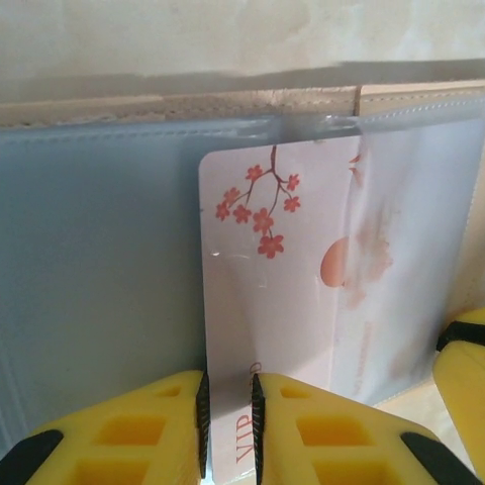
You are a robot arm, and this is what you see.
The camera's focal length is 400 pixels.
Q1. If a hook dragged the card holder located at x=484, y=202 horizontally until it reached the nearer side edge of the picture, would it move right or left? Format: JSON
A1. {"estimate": "right"}

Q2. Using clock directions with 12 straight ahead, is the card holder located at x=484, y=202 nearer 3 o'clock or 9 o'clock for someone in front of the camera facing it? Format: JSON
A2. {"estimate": "9 o'clock"}

